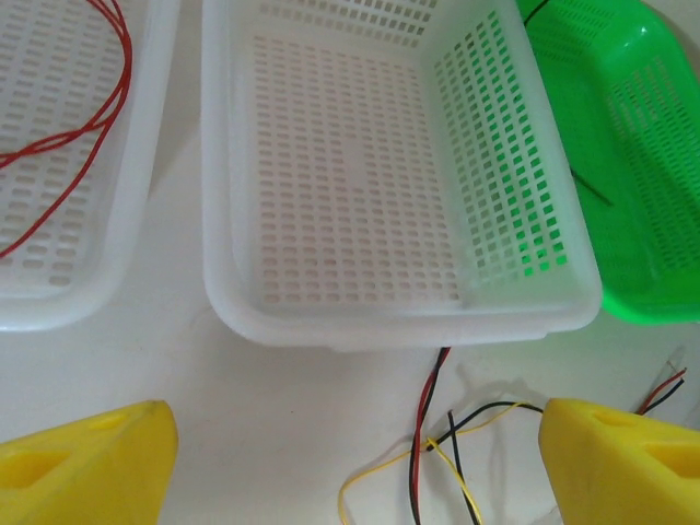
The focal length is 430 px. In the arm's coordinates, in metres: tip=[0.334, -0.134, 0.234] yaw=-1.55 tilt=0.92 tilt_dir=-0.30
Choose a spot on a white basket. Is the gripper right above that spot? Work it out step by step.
White basket: at (392, 202)
Where the gripper would land: (231, 440)
Gap right in the picture ~ 0.119 m
Gap up in the picture ~ 0.195 m
Picture right, in the arm's axes = (cos(yaw), sin(yaw)) = (cos(-1.55), sin(-1.55)) = (0.021, -1.000)
Picture up, in the arm's axes = (-sin(yaw), cos(yaw)) = (1.000, 0.021)
Move = gap right * picture right + gap up * picture up = 0.119 * (0.021, -1.000) + 0.195 * (1.000, 0.021) = (0.197, -0.115) m
Target = tip + move = (0.334, -0.134) + (0.197, -0.115) = (0.531, -0.249) m
Length of the move = sqrt(0.197**2 + (-0.115)**2) = 0.228 m
Lined up (within 0.02 m)? 0.228 >= 0.02, so no
